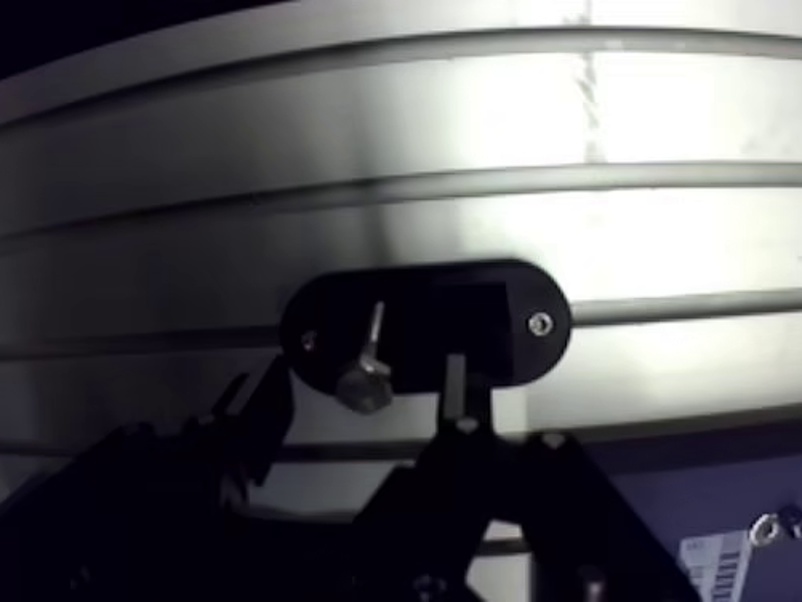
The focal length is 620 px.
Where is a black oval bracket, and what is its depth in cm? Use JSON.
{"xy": [482, 309], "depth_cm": 19.8}
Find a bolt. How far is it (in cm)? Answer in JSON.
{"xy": [541, 325], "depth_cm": 21.3}
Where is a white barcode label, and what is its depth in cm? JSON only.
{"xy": [713, 554], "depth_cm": 24.3}
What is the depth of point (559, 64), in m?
0.200
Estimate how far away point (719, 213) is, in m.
0.213
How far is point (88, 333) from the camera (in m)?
0.226
